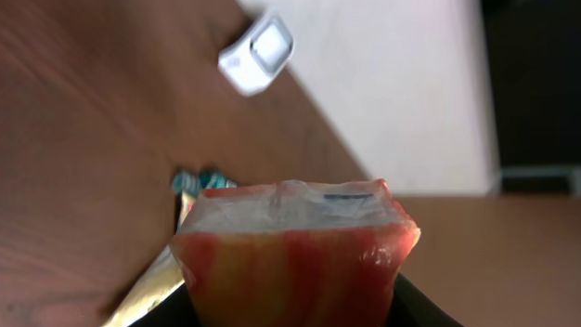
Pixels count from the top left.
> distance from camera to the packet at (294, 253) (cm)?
Estimated at 6.2 centimetres.
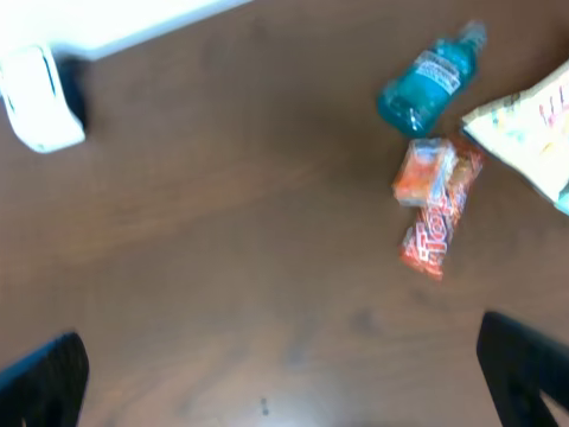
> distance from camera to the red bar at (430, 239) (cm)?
Estimated at 46.0 centimetres.
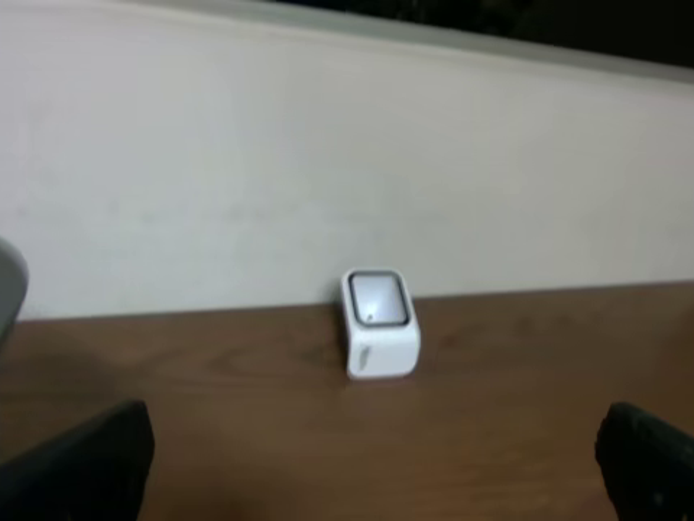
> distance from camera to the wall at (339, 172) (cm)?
Estimated at 57.2 centimetres.
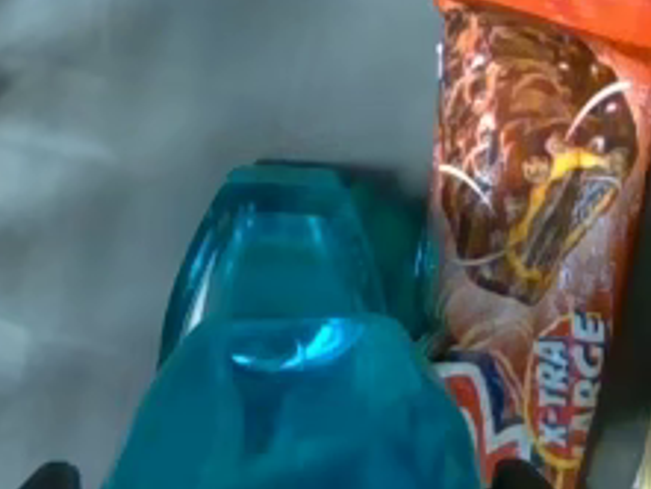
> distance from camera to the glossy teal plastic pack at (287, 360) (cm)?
Estimated at 8.7 centimetres.
